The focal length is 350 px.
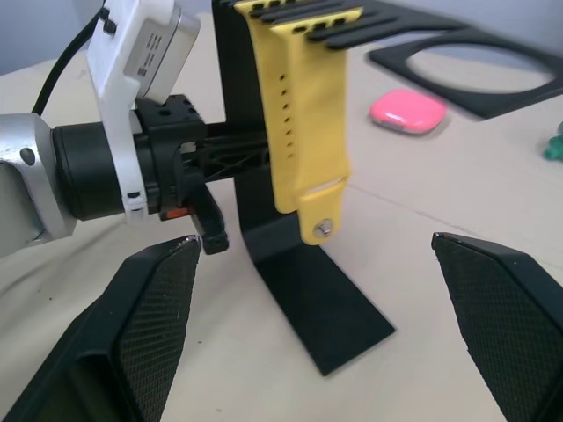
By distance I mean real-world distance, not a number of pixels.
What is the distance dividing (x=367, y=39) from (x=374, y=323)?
16.5 cm

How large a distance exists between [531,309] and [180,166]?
0.15m

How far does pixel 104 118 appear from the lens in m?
0.14

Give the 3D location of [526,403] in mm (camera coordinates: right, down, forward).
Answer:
(47, 37, 65)

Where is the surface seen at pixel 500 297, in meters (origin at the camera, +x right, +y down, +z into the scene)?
(0.046, 0.018, 0.072)

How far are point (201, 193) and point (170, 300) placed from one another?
4.02 inches

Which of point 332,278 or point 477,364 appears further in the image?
point 332,278

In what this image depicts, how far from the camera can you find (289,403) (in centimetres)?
18.2

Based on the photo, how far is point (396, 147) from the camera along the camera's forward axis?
0.37 meters

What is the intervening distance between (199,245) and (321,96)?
70mm

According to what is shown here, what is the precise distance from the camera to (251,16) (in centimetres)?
11.5

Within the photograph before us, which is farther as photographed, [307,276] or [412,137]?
[412,137]

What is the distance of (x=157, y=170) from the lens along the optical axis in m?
0.16

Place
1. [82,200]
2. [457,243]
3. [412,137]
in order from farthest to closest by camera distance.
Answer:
[412,137]
[82,200]
[457,243]

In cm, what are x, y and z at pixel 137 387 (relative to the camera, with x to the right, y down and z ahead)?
(-2.6, 3.2, 6.2)

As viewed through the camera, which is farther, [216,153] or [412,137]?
[412,137]

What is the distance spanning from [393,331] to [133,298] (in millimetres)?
181

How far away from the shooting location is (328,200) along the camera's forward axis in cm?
16.1

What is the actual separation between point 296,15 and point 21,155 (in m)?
0.12

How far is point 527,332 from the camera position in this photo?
64 mm

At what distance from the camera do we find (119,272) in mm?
71

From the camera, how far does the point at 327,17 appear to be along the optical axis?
105 mm

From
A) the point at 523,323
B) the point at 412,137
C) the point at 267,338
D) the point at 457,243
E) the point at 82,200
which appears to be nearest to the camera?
the point at 523,323
